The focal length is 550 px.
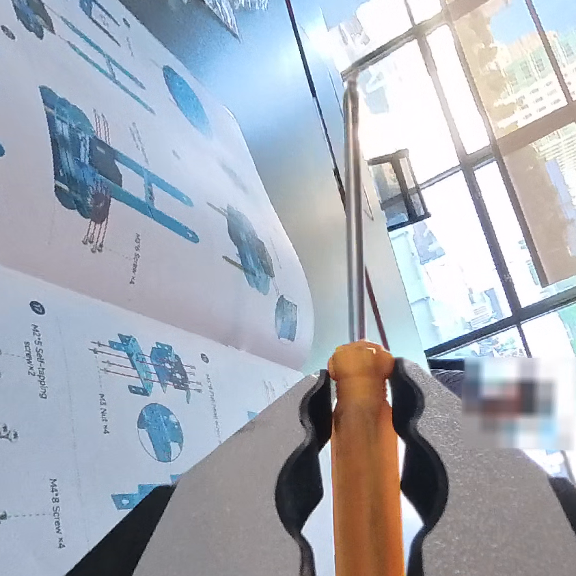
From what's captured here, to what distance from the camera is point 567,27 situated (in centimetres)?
406.1

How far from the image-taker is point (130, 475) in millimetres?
198

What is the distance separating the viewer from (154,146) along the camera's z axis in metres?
0.302

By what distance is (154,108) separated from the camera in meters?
0.334

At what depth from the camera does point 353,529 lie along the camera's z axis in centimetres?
11.8

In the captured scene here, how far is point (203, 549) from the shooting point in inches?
3.05

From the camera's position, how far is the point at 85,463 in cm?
18.5

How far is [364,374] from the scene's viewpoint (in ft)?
0.433

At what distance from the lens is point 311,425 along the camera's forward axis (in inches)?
4.42
